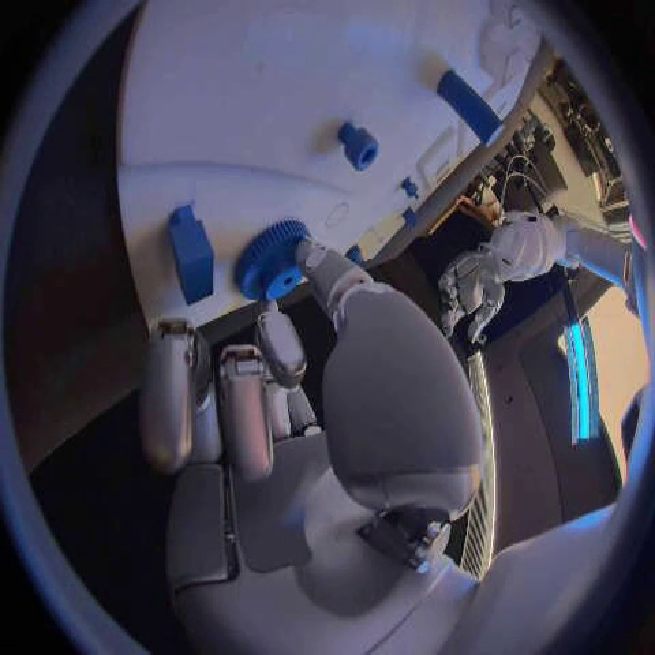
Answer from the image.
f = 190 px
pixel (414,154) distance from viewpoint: 13.5 centimeters
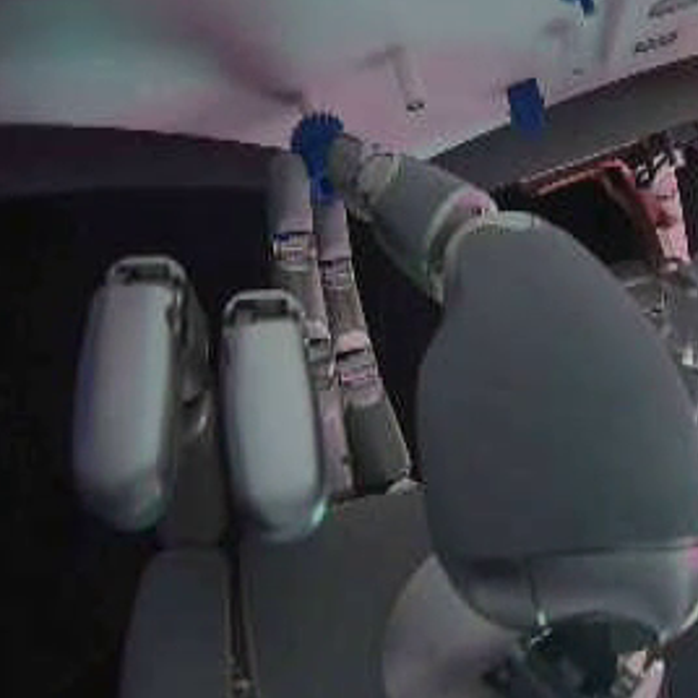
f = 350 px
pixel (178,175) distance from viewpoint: 15.6 centimeters
